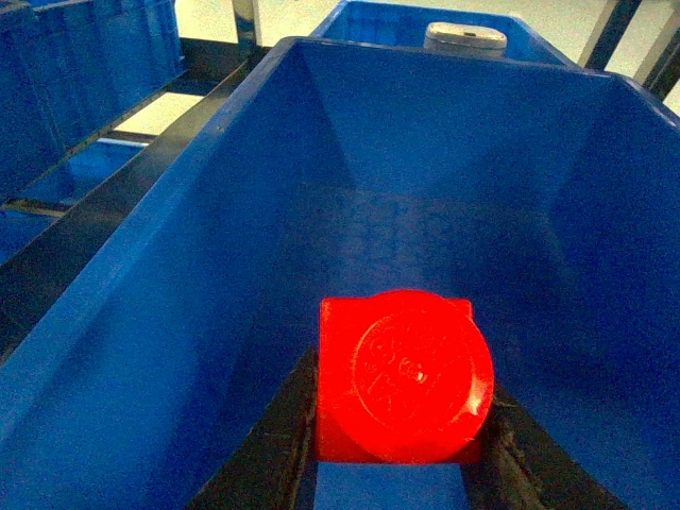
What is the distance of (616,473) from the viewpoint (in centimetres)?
28.9

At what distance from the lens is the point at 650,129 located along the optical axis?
0.367 metres

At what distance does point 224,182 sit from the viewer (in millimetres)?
268

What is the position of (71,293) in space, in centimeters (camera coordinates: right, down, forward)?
(-10.2, 1.1, 15.7)

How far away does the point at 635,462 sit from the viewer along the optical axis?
296 millimetres

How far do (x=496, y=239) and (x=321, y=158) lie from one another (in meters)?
0.230

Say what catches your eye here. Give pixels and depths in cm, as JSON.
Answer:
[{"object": "red block", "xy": [404, 376], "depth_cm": 7.3}]

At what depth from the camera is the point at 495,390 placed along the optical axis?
0.260 ft

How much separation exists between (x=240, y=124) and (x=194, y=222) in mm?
93

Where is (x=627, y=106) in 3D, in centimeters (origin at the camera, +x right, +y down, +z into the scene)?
(27.2, -15.3, 40.5)

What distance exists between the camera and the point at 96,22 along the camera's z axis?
598mm

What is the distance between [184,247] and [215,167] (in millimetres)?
57

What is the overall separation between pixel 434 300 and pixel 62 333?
131 mm

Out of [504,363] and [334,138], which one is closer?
[504,363]

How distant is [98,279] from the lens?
0.536 feet

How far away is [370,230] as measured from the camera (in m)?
0.484

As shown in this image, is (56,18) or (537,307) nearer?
(537,307)
